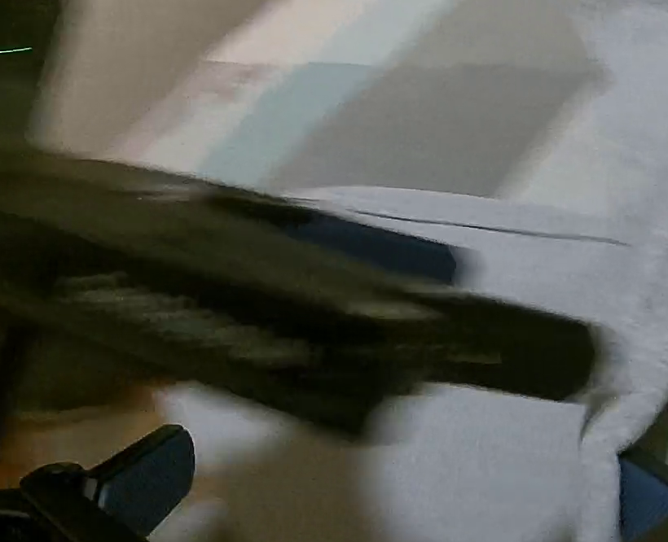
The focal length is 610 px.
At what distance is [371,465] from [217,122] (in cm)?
54.2

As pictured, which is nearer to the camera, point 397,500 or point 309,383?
point 309,383

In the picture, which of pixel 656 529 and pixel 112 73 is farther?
pixel 112 73

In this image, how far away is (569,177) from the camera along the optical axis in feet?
0.845

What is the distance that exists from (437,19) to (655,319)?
396 millimetres

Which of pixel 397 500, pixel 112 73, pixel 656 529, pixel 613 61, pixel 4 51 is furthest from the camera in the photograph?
pixel 112 73

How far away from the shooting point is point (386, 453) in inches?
8.55

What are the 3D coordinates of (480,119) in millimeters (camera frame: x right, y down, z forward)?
(84, -89, 337)

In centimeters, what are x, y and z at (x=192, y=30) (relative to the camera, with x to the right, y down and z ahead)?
(-40.3, -67.0, 157.2)

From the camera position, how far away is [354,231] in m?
0.193

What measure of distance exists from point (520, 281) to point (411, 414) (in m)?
0.068

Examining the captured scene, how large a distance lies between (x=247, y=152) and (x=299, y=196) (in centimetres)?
15.7

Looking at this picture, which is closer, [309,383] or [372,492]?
[309,383]

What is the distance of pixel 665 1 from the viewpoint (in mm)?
269

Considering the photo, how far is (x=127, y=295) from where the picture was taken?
0.092 meters

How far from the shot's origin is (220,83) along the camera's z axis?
0.807 m

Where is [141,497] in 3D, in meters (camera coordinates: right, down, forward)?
(-0.037, 0.042, 0.104)

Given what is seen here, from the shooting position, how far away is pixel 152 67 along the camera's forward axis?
1.559 m

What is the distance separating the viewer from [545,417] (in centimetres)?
18.6

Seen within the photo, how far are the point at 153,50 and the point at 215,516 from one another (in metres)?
1.543

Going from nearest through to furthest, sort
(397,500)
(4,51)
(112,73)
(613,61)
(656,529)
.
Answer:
(656,529) < (4,51) < (397,500) < (613,61) < (112,73)

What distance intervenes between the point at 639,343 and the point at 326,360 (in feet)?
0.417

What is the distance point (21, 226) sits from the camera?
0.310ft
